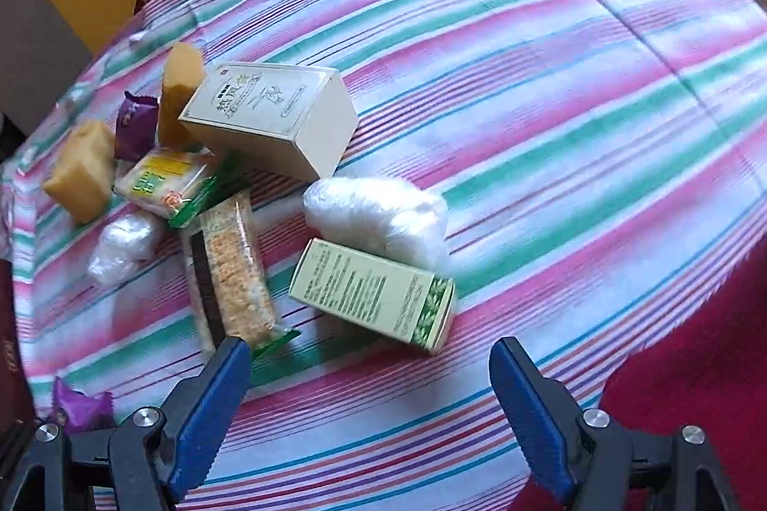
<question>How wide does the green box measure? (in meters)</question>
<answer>0.031 m wide.</answer>
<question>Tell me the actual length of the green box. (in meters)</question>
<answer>Roughly 0.075 m at its longest.</answer>
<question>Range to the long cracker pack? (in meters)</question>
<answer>Somewhere near 0.187 m.</answer>
